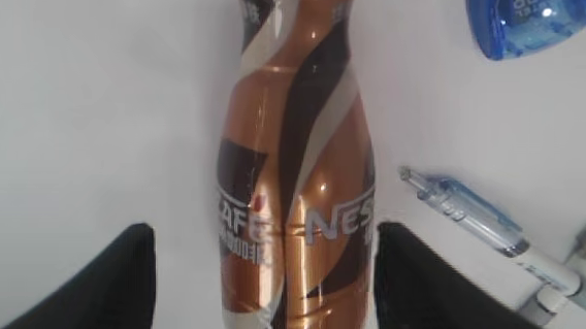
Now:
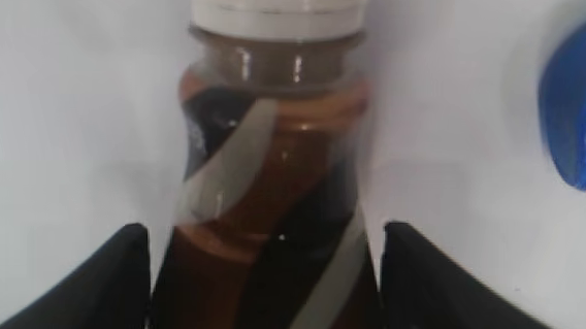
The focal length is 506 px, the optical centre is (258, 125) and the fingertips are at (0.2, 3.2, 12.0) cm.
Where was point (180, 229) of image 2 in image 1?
[241, 81]
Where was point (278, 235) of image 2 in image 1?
[305, 68]
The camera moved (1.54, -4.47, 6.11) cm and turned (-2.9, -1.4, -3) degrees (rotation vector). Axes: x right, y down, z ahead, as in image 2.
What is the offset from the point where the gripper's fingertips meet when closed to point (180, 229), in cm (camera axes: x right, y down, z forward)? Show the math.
Match in image 1: (241, 81)
Lens distortion: small
With the camera's turn undone = (241, 81) rotated by (2.9, 1.4, 3) degrees = (256, 55)
Disparity in y = 55 − 229 = -174 px
Pixels from centre = 55 − 125 = -70 px
Depth = (focal length × move down − pixels from centre × move ahead) / disparity = (506 × (-4.47) − (-70) × 6.11) / (-174) = (-2261.82 − (-427.7)) / (-174) = -1834.12 / (-174) = 10.5 cm
Right of the camera = (x − centre x) × depth / focal length = (180 − 258) × 10.5 / 506 = -1.6 cm
Down from the camera = (y − centre y) × depth / focal length = (229 − 125) × 10.5 / 506 = 2.2 cm
From the fingertips = (right, down, depth) − fingertips = (-1.6, 2.2, 10.5) − (0.2, 3.2, 12.0) = (-1.8, -1.0, -1.5) cm
Would closing now pinch that exact spot? maybe
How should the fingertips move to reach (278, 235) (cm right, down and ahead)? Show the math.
Match in image 1: (305, 68)
Lens distortion: small
With the camera's turn undone = (305, 68) rotated by (2.9, 1.4, 3) degrees = (321, 45)
Disparity in y = 45 − 235 = -190 px
Pixels from centre = 45 − 125 = -80 px
Depth = (focal length × move down − pixels from centre × move ahead) / disparity = (506 × (-4.47) − (-80) × 6.11) / (-190) = (-2261.82 − (-488.8)) / (-190) = -1773.02 / (-190) = 9.3 cm
Right of the camera = (x − centre x) × depth / focal length = (278 − 258) × 9.3 / 506 = 0.4 cm
Down from the camera = (y − centre y) × depth / focal length = (235 − 125) × 9.3 / 506 = 2.0 cm
From the fingertips = (right, down, depth) − fingertips = (0.4, 2.0, 9.3) − (0.2, 3.2, 12.0) = (0.2, -1.2, -2.7) cm
Would closing now pinch that exact spot? no
